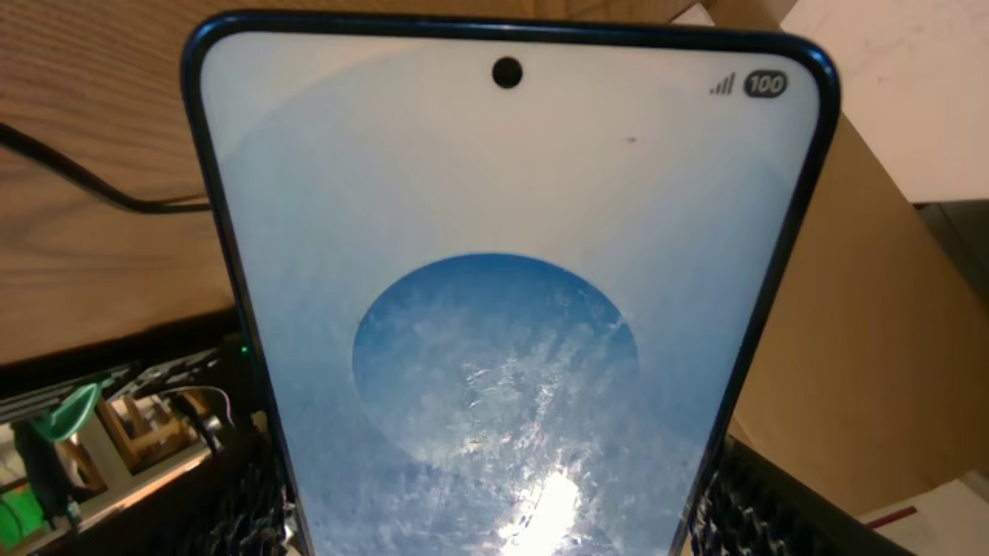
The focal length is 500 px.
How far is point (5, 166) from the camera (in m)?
0.170
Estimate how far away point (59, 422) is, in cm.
36.9
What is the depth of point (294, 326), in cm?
7.3
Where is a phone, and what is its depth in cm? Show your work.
Location: (510, 190)
Edge pixels: (234, 283), (778, 283)
Size in pixels = 778 - 234 = 544 px
Actual size ≈ 7.5 cm
Depth = focal length · actual size / size in pixels = 500 · 7.5 / 544 = 6.9 cm
